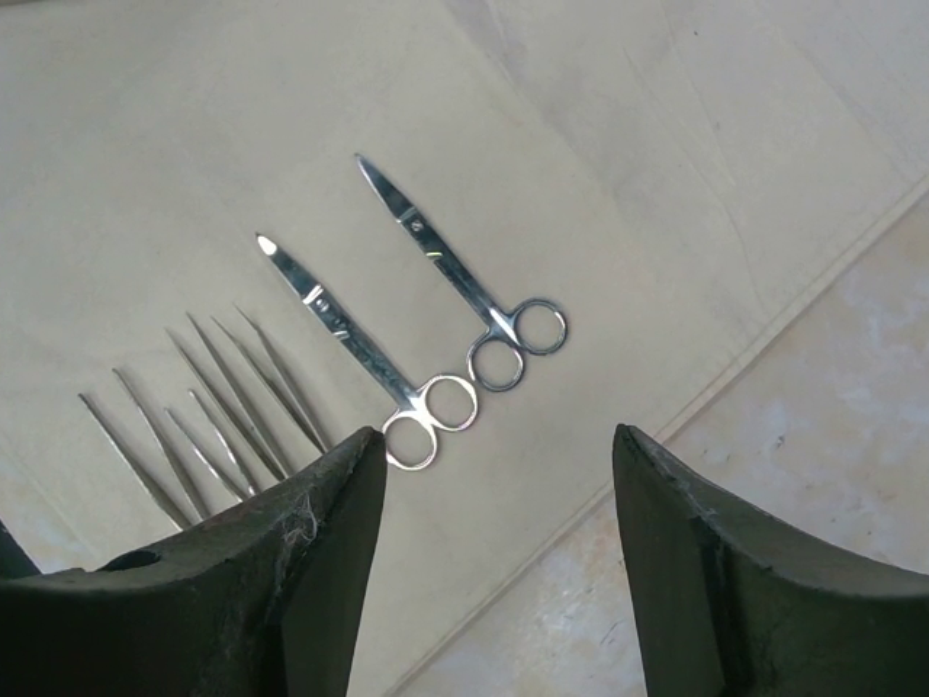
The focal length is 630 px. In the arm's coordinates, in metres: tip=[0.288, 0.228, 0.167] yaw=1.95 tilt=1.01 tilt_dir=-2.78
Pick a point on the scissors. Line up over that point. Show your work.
Scissors: at (500, 320)
Where the gripper would land: (495, 440)
Gap right in the image ≈ 0.001 m
Gap up in the image ≈ 0.058 m
Image right, in the arm's axes = (cos(yaw), sin(yaw)) = (cos(1.95), sin(1.95)) = (-0.370, 0.929)
Image up, in the arm's axes = (-sin(yaw), cos(yaw)) = (-0.929, -0.370)
Move = gap right × image right + gap up × image up = 0.001 × (-0.370, 0.929) + 0.058 × (-0.929, -0.370) = (-0.054, -0.021) m
Goal = tip + move = (0.288, 0.228) + (-0.054, -0.021) = (0.234, 0.207) m
Distance to move = √((-0.054)² + (-0.021)²) = 0.058 m
Lined up already (within 0.02 m)? 0.058 ≥ 0.02, so no
